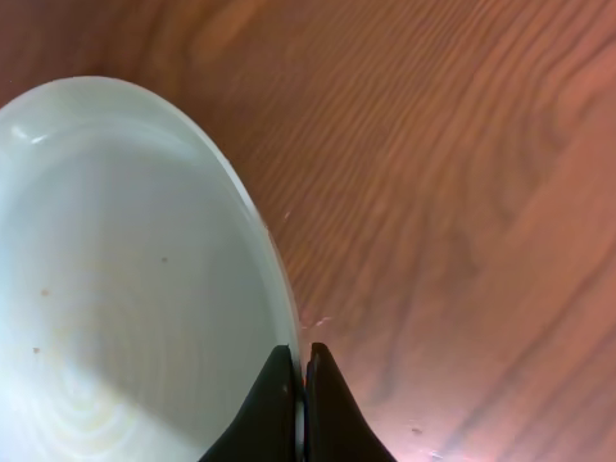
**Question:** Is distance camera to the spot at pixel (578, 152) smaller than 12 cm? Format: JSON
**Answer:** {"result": false}

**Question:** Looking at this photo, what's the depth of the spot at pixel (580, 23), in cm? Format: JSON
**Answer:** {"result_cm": 24.4}

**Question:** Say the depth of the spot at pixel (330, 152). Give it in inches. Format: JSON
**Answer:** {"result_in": 8.7}

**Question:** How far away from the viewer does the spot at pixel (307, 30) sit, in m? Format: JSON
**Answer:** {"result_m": 0.231}

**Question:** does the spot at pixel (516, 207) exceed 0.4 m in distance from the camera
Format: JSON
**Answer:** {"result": false}

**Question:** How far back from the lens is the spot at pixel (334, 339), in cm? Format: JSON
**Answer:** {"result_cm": 20.7}

